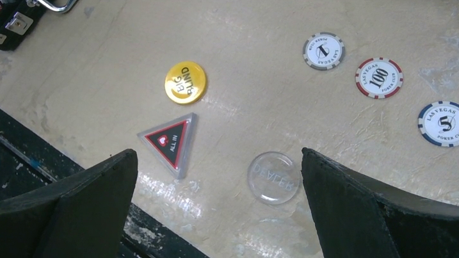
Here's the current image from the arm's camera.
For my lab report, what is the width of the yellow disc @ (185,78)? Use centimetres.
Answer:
Approximately 5.0 cm.
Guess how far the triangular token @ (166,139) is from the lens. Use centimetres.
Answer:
Approximately 30.3 cm.
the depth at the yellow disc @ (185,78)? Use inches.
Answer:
Approximately 12.4 in.
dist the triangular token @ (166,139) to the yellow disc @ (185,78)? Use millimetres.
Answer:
Approximately 71 mm.
